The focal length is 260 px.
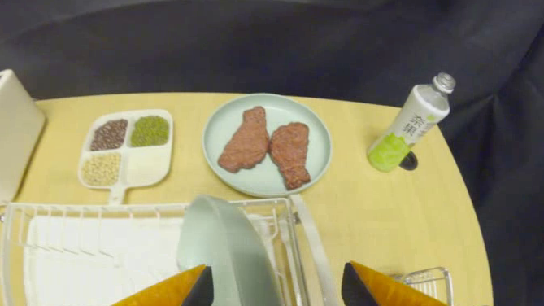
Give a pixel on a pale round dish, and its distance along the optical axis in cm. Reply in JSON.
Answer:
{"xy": [267, 145], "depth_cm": 42.4}

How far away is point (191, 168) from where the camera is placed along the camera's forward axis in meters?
0.398

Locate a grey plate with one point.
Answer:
(232, 299)

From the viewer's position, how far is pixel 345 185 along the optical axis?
1.371ft

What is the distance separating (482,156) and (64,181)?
117.8cm

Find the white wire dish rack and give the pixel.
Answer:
[76,251]

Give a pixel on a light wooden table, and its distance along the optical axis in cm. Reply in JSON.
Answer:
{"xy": [386, 210], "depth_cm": 39.3}

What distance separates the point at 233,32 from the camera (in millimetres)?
490

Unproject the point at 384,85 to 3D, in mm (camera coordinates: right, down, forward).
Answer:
(296, -212, 633)

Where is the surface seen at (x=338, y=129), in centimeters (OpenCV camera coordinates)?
(12.8, -5.2, 49.5)

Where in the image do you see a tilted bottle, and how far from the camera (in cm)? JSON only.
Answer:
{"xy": [411, 125], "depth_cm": 33.8}

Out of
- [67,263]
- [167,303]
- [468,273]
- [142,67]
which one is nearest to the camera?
[167,303]

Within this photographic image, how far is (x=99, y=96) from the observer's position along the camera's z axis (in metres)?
0.489

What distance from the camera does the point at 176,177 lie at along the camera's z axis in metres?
0.383

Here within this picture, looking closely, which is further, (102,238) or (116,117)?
(116,117)

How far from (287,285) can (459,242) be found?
33.6 centimetres

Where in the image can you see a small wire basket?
[426,281]

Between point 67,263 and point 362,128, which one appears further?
point 362,128

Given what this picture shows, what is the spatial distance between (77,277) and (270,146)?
387 mm

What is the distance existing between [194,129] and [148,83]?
10.05 inches

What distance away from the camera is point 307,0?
0.429 meters

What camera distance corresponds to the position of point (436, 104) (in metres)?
0.298

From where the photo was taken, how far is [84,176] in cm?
35.2
